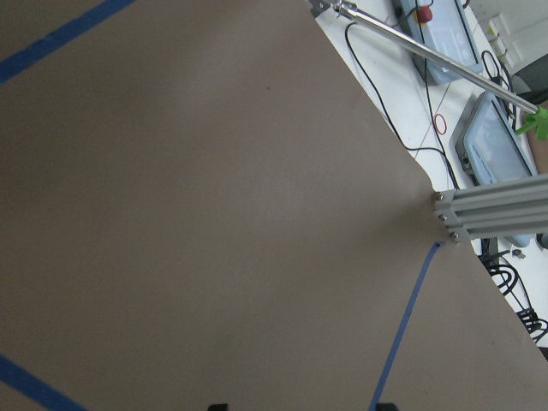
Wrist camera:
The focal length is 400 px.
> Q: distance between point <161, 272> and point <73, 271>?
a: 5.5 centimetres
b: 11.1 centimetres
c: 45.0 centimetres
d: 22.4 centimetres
a
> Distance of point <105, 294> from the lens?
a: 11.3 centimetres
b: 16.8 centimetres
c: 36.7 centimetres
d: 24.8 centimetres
d
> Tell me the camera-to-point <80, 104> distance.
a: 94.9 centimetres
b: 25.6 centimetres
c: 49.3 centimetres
b
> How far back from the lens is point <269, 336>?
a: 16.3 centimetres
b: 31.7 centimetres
b
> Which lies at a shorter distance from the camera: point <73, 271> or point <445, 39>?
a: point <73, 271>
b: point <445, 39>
a
